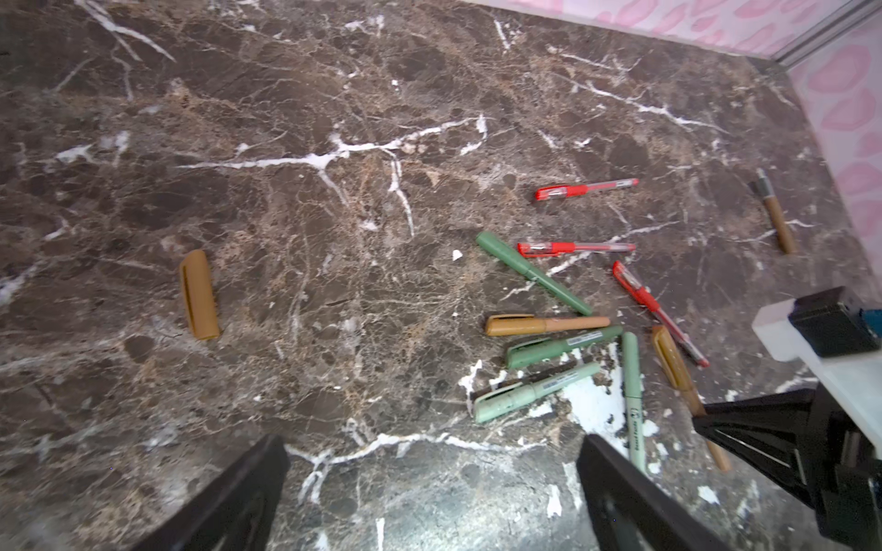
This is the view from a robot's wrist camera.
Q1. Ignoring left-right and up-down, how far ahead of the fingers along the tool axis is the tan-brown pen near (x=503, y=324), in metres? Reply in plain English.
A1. In the gripper's forward direction, the gap from the tips to the tan-brown pen near (x=503, y=324) measures 0.163 m.

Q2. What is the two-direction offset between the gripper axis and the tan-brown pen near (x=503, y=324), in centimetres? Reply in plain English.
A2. To center the tan-brown pen near (x=503, y=324) on the tool axis, the gripper moves 6.9 cm to the right and 7.1 cm down.

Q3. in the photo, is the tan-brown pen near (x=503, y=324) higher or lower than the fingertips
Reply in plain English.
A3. In the photo, the tan-brown pen near (x=503, y=324) appears higher than the fingertips.

